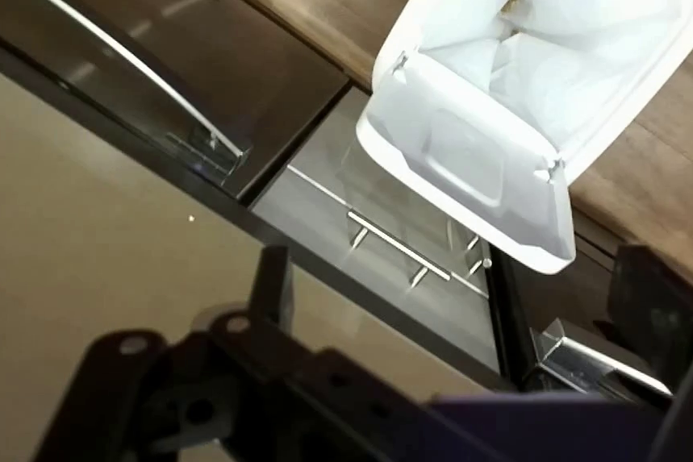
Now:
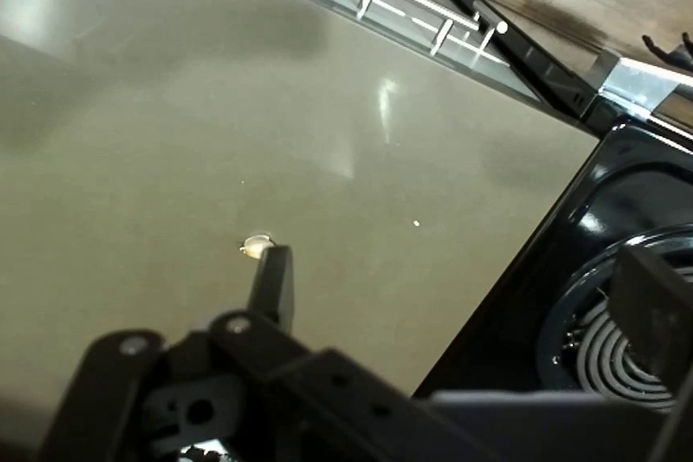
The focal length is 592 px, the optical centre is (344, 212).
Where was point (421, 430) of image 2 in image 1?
on the gripper
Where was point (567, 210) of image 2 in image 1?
out of view
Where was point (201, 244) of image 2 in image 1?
hidden
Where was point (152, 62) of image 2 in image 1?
[164, 279]
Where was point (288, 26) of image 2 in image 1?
hidden
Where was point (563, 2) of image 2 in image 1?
[597, 200]
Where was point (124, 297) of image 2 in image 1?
hidden
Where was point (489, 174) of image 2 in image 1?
hidden
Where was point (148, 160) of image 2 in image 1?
hidden
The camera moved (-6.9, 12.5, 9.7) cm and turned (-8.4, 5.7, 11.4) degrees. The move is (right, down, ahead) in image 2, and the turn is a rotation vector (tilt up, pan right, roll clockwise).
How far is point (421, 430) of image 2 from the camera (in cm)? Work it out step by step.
Match in image 1: it moves with the camera, so can't triangulate
Estimated depth ~ 7.9 cm
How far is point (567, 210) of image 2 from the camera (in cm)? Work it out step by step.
Match in image 1: out of view, so can't triangulate
Estimated depth ~ 48.2 cm
